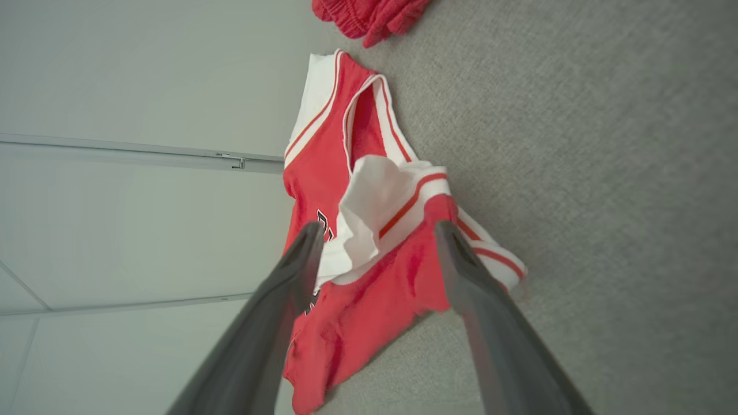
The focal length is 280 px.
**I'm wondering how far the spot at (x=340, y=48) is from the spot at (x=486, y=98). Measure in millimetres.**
approx. 165 millimetres

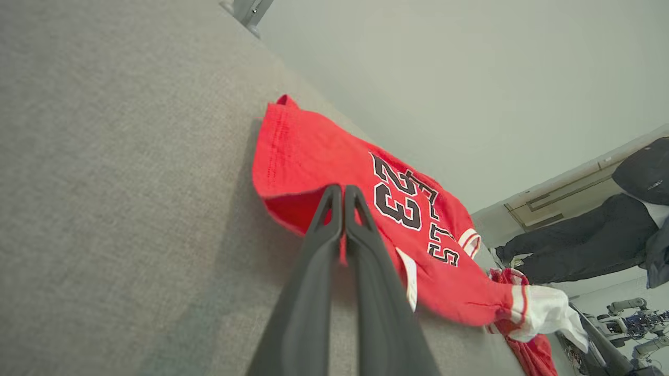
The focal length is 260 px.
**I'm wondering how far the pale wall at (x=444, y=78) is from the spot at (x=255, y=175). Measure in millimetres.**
approx. 597 millimetres

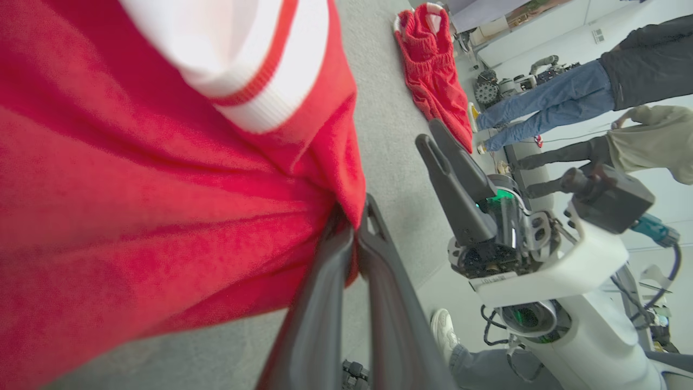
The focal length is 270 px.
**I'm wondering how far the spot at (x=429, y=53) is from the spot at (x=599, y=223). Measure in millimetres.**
approx. 225 millimetres

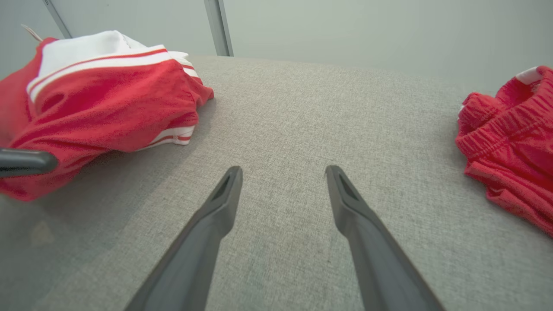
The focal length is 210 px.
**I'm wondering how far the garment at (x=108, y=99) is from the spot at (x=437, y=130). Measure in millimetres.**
approx. 254 millimetres

